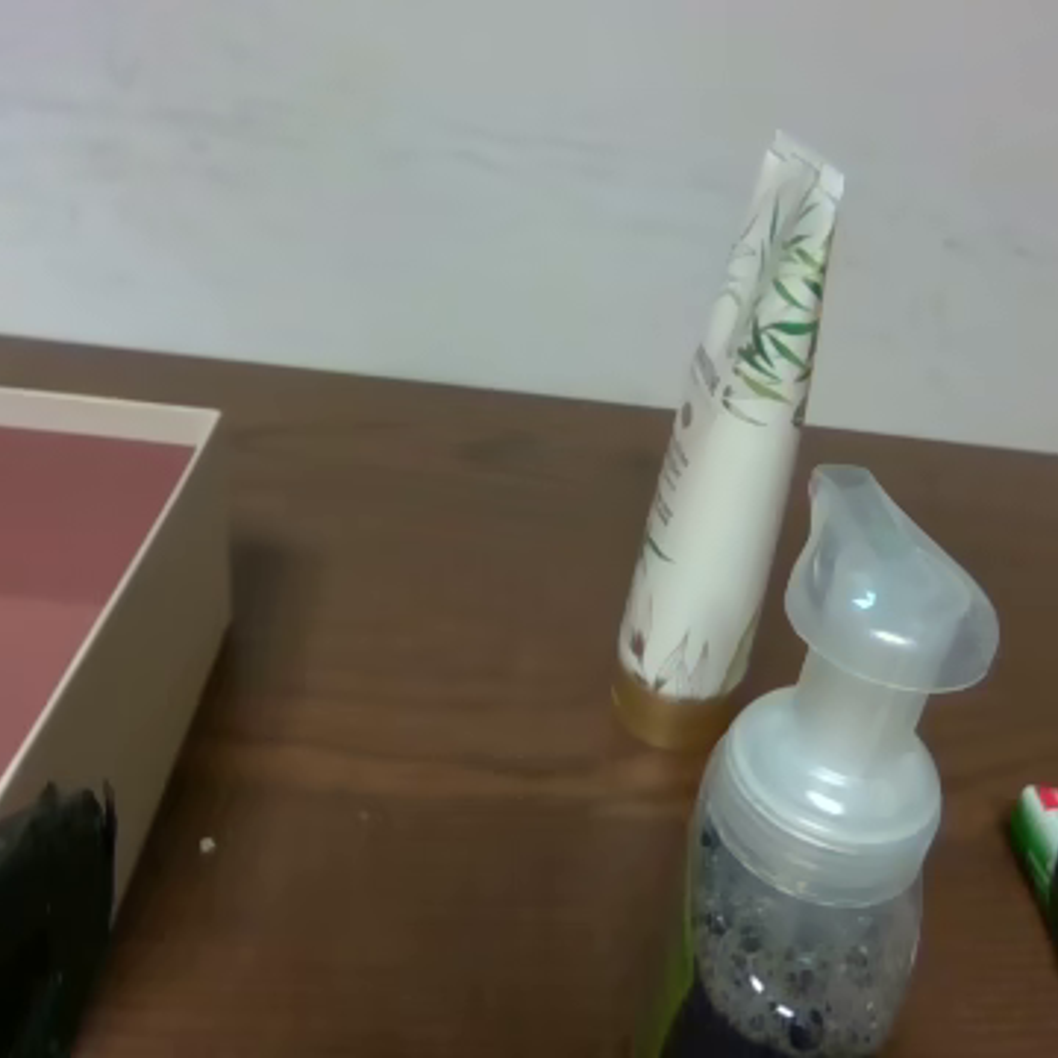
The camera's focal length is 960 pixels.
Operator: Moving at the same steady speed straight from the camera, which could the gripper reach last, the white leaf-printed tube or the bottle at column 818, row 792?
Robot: The white leaf-printed tube.
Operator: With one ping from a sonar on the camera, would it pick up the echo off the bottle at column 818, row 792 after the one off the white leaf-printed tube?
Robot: No.
